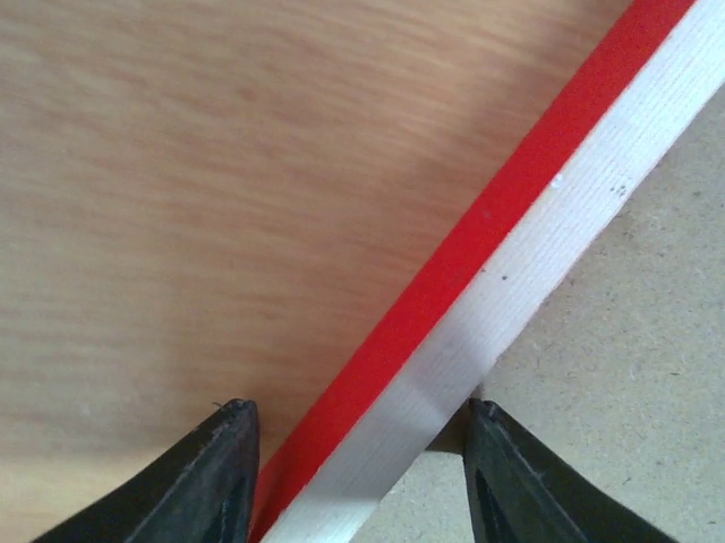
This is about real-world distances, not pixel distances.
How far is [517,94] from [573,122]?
15mm

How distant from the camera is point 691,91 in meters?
0.079

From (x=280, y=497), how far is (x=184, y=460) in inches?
1.15

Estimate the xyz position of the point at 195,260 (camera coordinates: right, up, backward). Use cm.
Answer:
(-3.2, 0.1, -8.8)

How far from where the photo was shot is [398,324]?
0.092 metres

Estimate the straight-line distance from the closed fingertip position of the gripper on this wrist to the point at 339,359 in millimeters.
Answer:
15

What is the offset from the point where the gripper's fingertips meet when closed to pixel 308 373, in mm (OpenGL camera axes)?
(-12, 10, -3)

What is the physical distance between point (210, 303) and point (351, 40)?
0.193ft

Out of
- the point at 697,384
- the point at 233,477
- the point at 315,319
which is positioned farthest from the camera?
the point at 697,384

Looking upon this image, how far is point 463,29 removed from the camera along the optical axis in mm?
87

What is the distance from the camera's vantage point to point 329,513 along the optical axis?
0.281 feet

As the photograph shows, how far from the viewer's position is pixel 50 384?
0.287 feet

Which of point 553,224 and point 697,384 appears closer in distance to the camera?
point 553,224

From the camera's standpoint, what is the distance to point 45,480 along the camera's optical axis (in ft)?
0.302

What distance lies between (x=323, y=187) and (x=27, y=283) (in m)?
0.059

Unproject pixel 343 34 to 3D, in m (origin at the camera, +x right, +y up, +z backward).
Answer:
(-0.003, 0.044, -0.083)

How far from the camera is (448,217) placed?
0.097 meters

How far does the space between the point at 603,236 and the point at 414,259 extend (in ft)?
0.153

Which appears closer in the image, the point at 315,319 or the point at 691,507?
the point at 315,319

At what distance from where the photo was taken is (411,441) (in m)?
0.085

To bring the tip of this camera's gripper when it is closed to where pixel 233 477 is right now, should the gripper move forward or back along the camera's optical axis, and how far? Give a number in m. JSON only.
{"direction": "back", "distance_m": 0.020}

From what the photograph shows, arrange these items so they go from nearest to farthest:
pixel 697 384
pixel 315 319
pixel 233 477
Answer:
pixel 233 477 → pixel 315 319 → pixel 697 384

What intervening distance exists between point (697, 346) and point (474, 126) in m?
0.087

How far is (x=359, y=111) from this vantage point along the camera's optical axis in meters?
0.087

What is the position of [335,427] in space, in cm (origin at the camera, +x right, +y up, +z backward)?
(-0.5, -3.1, -8.8)

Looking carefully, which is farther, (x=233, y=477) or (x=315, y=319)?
(x=315, y=319)

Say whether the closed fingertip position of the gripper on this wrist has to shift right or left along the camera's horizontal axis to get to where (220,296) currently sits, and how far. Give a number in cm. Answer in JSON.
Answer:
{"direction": "left", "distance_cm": 2.9}
